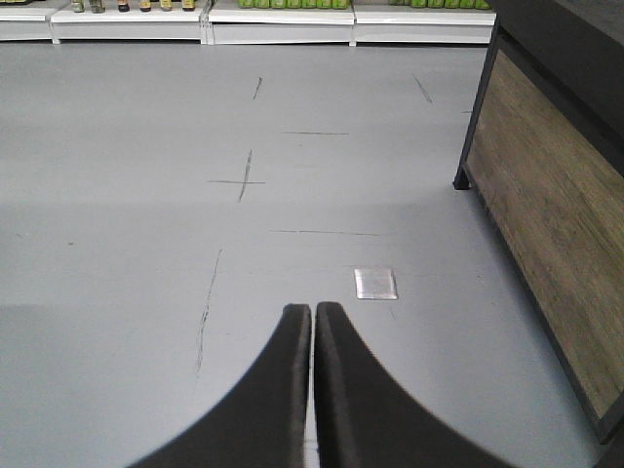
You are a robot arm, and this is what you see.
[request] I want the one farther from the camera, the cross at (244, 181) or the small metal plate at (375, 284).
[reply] The cross
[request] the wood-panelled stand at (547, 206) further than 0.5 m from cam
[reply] Yes
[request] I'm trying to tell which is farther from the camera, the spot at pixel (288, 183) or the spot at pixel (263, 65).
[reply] The spot at pixel (263, 65)
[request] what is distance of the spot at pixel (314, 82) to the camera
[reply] 2.63 m
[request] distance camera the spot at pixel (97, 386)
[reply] 1.14 m
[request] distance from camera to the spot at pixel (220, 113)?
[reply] 2.31 m
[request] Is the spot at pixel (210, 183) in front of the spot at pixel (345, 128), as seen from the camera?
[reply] Yes
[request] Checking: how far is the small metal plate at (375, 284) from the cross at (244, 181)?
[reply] 0.70 m
